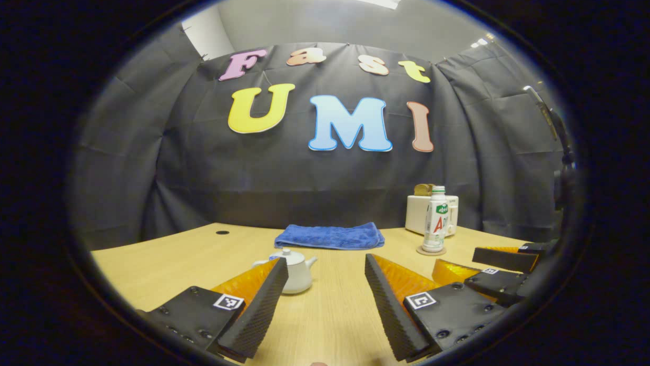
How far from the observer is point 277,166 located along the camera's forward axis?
71.9cm

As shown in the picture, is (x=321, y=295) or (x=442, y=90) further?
(x=442, y=90)

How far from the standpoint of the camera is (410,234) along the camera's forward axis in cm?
58.1

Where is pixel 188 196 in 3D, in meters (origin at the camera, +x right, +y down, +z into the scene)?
(-0.765, 0.081, 0.716)

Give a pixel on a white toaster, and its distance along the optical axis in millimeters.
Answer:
(420, 213), 571 millimeters

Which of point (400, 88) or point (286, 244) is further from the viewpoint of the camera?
point (400, 88)

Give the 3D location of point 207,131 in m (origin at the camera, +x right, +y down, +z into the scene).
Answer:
(-0.652, -0.332, 0.728)

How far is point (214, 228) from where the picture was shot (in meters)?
0.65

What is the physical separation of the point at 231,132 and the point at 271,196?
17.06 inches

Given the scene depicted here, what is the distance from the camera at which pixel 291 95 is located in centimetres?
74.2

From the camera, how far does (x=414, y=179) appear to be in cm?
71.3

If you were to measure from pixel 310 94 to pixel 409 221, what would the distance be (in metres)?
0.82

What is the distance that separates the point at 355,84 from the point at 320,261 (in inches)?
35.84

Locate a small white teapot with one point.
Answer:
[296,269]

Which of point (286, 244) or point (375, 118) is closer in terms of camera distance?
point (286, 244)

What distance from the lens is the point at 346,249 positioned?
0.47 metres

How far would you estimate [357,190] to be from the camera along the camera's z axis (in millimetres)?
708

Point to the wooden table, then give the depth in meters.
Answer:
(333, 313), 0.182 meters

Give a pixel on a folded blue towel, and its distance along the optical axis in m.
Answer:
(330, 236), 0.518 m

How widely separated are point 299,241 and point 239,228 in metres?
0.37

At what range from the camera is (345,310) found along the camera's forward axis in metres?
0.19

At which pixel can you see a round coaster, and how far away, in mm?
(431,251), 365 mm
